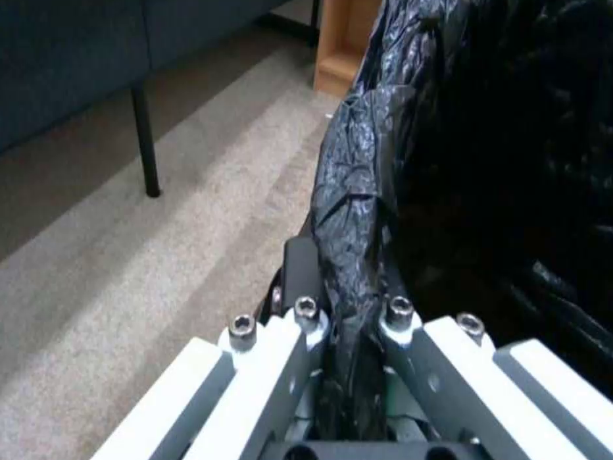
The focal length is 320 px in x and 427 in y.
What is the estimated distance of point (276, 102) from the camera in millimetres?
991

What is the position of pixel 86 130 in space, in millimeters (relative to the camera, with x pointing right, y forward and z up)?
(-519, 748, 176)

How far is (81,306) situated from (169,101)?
546 mm

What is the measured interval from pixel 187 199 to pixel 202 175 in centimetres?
7.3

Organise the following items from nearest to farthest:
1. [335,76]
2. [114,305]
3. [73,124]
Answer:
[114,305] → [73,124] → [335,76]

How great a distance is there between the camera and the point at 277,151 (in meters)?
0.827

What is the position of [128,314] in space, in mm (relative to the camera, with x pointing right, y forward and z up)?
(-270, 482, -96)

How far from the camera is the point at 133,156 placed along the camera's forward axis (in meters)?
0.715

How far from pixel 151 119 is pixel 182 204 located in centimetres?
28.4

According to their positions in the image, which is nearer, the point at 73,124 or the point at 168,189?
the point at 168,189

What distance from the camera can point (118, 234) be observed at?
573 millimetres

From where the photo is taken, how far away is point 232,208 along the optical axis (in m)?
0.665

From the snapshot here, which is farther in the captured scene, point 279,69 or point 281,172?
point 279,69

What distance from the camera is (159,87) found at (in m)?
0.928

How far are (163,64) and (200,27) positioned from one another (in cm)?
11.0

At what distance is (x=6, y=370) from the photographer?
16.06 inches

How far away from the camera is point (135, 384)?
0.424m

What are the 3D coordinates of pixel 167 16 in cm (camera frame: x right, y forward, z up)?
(-22.9, 52.5, 26.4)

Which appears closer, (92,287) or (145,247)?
(92,287)

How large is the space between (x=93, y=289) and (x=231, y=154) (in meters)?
0.383

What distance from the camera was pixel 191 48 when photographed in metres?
0.609

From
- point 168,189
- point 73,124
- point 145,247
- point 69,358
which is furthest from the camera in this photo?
point 73,124

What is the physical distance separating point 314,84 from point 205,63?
370 millimetres
